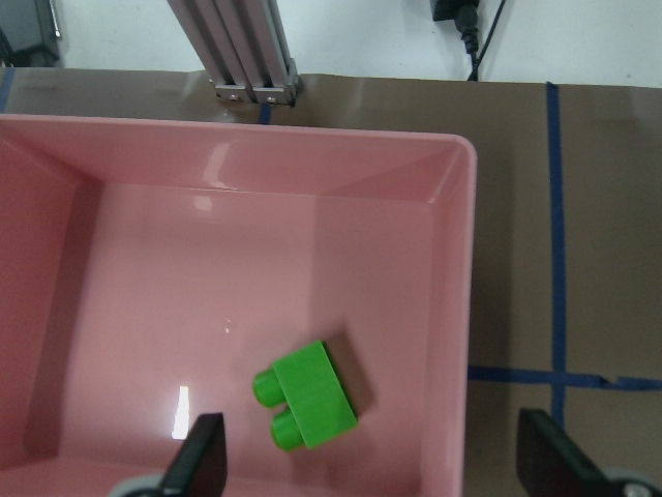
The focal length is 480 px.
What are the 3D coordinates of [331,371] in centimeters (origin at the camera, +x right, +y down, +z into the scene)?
(-0.1, 8.4, 33.0)

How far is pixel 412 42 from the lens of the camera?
49.7 centimetres

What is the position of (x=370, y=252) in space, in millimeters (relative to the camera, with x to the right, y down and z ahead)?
(30, 3, 378)

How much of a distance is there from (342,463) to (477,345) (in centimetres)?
13.1

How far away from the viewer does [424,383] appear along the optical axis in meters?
0.355

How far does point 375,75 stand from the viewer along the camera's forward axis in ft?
1.617

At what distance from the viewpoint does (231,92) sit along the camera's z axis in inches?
15.58

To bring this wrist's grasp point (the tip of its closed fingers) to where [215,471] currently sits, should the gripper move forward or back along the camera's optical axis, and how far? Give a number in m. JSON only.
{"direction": "back", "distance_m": 0.026}

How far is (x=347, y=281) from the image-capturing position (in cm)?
37.5

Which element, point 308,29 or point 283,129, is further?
point 308,29

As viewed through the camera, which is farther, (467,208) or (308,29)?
(308,29)

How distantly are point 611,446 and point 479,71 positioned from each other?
13.90 inches

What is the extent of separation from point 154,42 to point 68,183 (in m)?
0.207

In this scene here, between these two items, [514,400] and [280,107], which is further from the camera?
[280,107]

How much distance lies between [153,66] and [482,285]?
0.403 metres

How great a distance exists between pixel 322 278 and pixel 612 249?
0.737ft

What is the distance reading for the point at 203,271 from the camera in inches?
15.12

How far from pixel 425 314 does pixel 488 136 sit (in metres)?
0.155

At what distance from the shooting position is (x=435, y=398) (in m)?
0.314

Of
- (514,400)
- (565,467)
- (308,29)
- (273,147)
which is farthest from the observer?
(308,29)

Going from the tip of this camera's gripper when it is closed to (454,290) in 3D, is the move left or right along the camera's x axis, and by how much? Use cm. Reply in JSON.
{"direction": "right", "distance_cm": 6.1}

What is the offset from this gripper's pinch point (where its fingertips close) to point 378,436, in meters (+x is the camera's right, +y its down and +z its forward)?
(0.021, 0.079, 0.190)

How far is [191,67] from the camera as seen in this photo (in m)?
0.506

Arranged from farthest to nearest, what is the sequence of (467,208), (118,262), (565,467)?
1. (118,262)
2. (467,208)
3. (565,467)

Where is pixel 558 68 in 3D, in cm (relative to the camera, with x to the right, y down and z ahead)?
(22.2, -17.7, 47.4)

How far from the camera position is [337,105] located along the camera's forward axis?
1.339ft

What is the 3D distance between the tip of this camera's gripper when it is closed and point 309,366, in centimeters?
17.5
